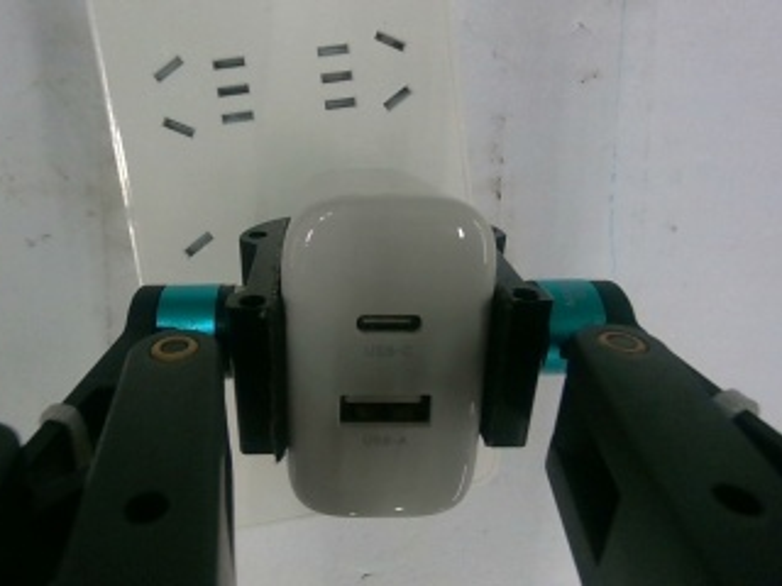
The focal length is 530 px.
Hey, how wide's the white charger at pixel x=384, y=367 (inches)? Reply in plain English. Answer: A grasp on the white charger at pixel x=384, y=367 requires a jaw opening of about 1.1 inches.
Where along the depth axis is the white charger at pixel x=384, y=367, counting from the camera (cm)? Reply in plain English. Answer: The white charger at pixel x=384, y=367 lies at roughly 7.5 centimeters from the camera.
